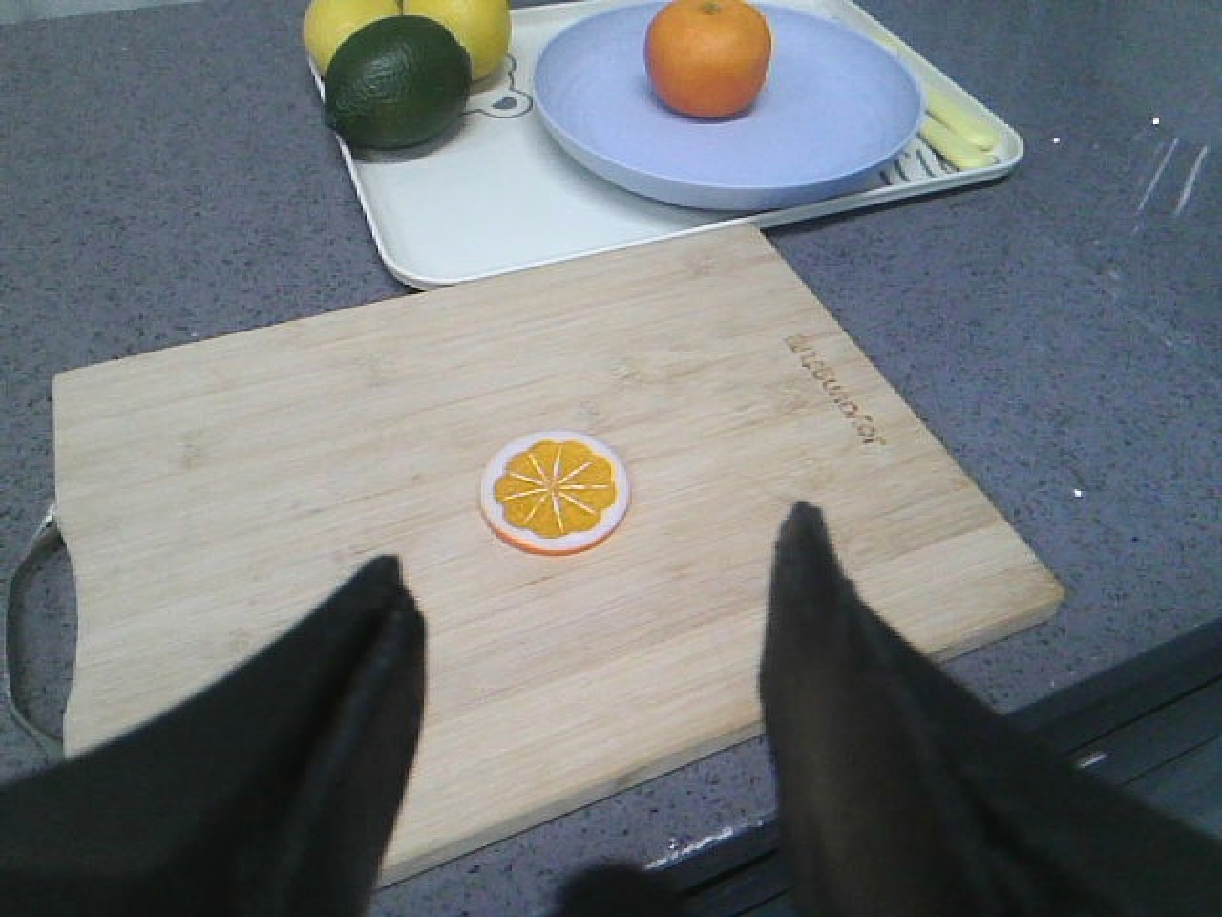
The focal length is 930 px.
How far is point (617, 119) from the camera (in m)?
0.57
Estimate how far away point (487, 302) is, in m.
0.43
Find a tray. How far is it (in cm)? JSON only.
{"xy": [489, 201], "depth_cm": 50.3}
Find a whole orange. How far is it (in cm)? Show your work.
Pixel: (707, 46)
Opposite edges: (646, 59), (768, 59)
Apparent size = 768 - 646 = 122 px
Physical size ≈ 6.9 cm
Depth = focal length × physical size / apparent size = 930 × 6.9 / 122 = 52.6 cm
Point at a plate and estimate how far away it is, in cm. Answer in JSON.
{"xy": [837, 109], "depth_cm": 57.4}
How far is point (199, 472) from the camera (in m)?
0.35
